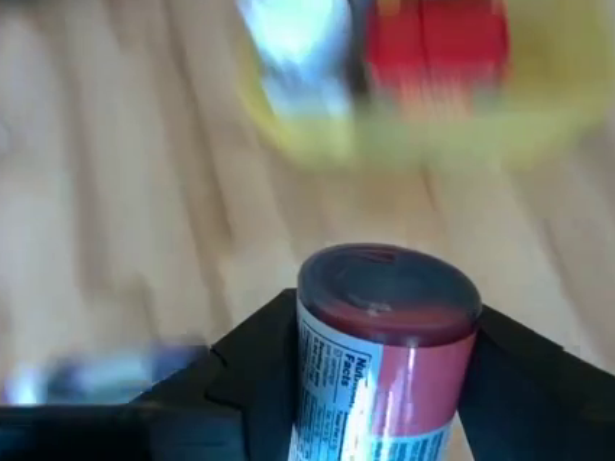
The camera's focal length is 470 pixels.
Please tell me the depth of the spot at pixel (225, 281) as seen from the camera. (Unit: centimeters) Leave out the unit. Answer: 27.4
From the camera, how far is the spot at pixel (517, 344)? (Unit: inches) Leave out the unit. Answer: 3.0
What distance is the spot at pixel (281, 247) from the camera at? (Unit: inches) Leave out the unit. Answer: 10.8
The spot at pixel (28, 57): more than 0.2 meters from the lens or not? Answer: yes
